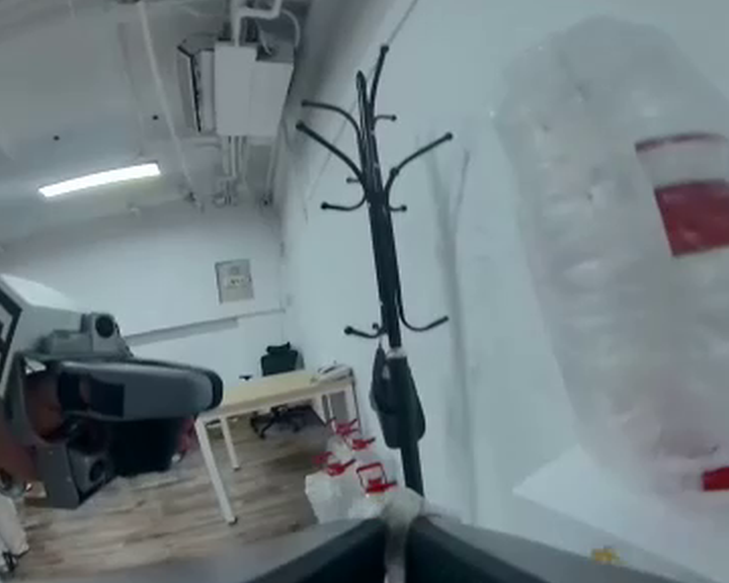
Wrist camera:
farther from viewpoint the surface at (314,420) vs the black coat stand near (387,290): the surface at (314,420)
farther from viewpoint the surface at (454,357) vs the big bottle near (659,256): the surface at (454,357)
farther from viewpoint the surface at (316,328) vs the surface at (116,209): the surface at (116,209)
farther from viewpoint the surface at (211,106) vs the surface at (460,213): the surface at (211,106)
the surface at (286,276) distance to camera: 3.6 meters
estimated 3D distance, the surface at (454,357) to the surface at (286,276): 3.0 meters
